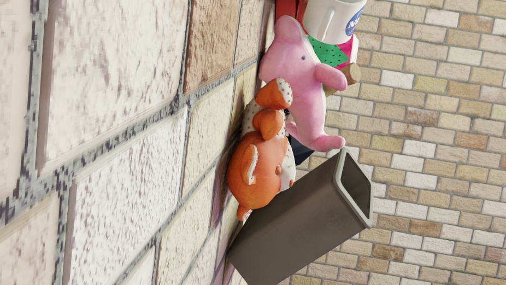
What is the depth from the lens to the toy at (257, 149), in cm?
69.8
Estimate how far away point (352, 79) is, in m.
0.956
